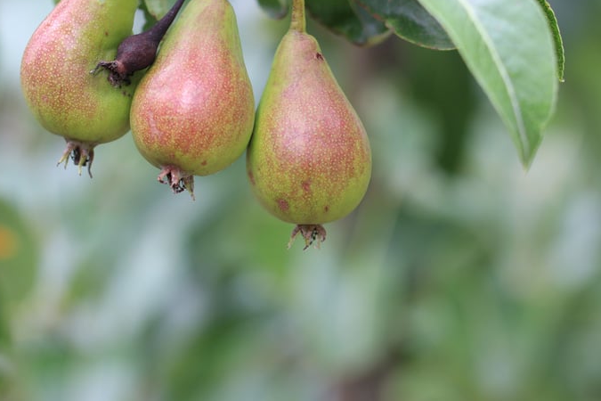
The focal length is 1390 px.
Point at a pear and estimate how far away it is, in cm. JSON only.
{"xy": [307, 142], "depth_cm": 43.3}
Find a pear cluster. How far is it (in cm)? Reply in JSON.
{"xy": [198, 101], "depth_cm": 43.0}
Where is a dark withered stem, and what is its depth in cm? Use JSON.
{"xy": [150, 37], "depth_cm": 45.1}
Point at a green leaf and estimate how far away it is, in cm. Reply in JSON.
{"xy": [482, 20], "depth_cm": 38.5}
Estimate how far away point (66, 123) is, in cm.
44.4
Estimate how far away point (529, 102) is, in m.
0.378
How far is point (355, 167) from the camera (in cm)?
43.9
